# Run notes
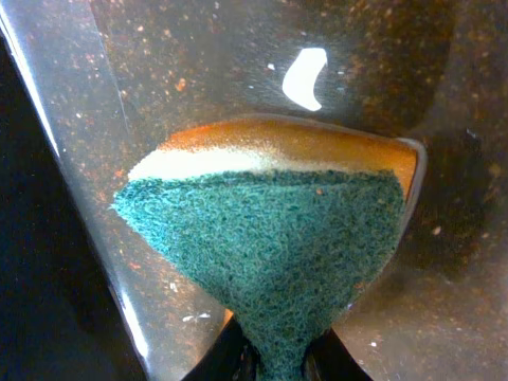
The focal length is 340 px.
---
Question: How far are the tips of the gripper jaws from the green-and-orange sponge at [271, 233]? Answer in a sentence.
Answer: That's about 4.0 cm.

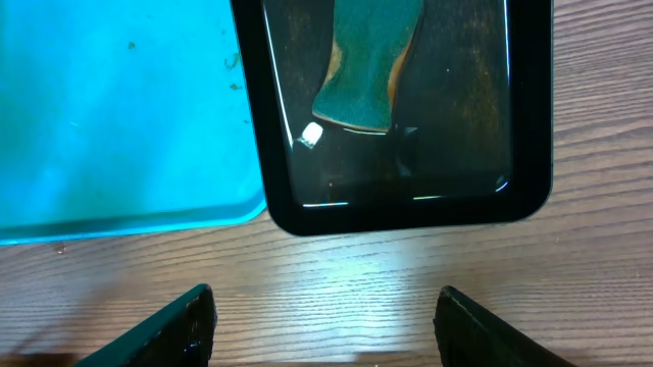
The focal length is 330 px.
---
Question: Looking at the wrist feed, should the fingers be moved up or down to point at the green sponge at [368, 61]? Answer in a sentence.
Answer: Shift up.

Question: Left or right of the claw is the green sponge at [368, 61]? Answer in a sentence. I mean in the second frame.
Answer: For the green sponge at [368, 61], it's right.

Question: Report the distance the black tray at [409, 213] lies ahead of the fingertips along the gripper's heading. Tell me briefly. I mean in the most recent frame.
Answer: Something like 15.0 cm.

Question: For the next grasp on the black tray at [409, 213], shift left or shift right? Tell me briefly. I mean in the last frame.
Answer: Hmm, right.

